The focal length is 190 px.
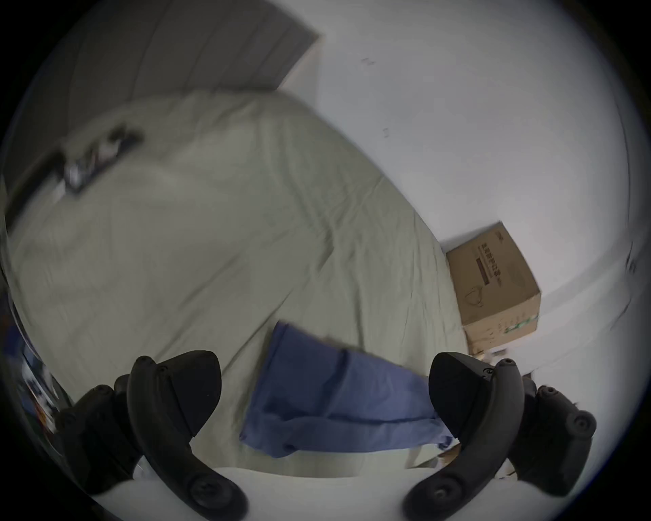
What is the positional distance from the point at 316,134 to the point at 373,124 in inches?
19.14

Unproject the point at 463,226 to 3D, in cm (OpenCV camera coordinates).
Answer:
(93.1, -23.7, 108.0)

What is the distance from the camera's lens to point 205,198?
0.206 meters

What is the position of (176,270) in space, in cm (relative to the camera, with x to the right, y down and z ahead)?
(-14.7, 0.9, 15.3)

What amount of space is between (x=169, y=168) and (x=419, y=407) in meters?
0.609

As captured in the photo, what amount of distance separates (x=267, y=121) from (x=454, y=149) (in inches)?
37.86

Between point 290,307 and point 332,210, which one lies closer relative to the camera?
point 290,307

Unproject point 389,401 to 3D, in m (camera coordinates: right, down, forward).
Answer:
(0.107, 0.237, 0.259)

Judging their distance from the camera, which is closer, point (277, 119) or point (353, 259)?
point (353, 259)

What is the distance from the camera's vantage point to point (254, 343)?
178 millimetres

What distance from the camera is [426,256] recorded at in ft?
2.409

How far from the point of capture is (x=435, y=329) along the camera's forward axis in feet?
1.697

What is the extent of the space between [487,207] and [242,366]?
1426 mm

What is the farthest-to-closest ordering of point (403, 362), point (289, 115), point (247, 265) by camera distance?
point (289, 115)
point (403, 362)
point (247, 265)

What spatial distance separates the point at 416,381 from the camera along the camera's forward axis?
1.079 feet

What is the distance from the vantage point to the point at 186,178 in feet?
0.640

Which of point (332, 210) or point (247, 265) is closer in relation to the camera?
point (247, 265)

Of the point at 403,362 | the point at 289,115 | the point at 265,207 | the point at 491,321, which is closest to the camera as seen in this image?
the point at 265,207

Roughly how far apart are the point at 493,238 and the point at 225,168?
4.790 ft

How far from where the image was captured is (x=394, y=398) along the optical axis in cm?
27.0

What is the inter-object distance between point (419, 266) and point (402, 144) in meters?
0.683

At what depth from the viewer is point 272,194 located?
29.0 centimetres

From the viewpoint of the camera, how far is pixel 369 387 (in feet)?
0.806
